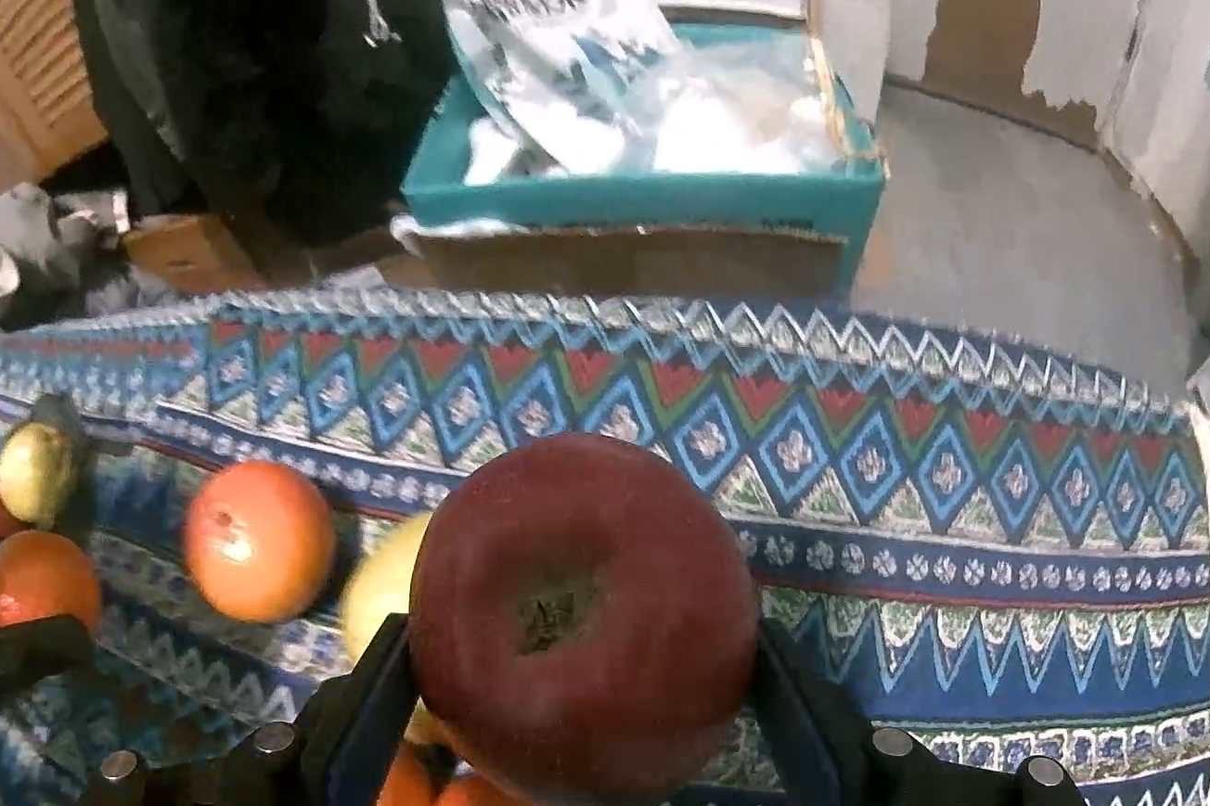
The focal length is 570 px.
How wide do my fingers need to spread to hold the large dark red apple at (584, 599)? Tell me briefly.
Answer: It measures about 0.063 metres.
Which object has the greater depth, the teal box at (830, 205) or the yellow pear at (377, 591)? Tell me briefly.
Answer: I think the teal box.
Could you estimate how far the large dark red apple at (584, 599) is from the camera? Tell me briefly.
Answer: Looks like 0.089 metres.
